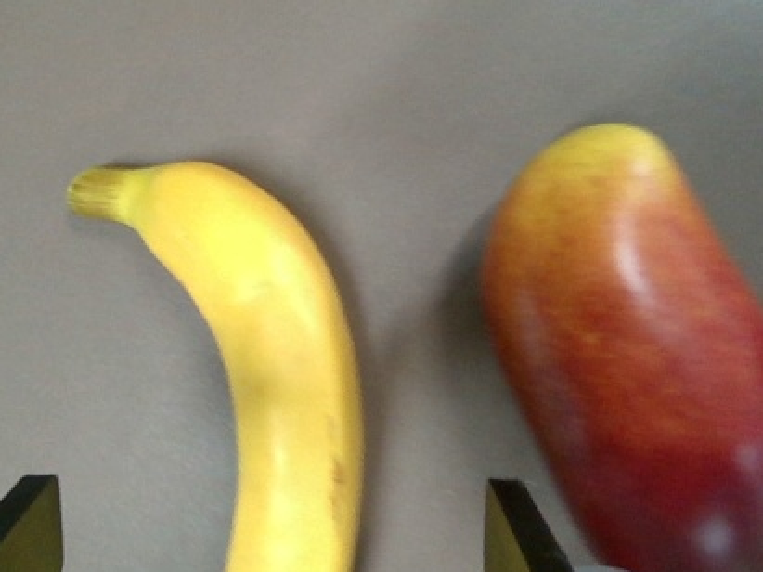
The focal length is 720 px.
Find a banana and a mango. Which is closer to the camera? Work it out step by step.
Banana: pixel (275, 387), depth ~ 19.8 cm
Mango: pixel (645, 359), depth ~ 16.0 cm
Depths: 16.0 < 19.8
Closer to the camera: mango
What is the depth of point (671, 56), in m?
0.212
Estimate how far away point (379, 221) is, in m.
0.229
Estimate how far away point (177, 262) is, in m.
0.214
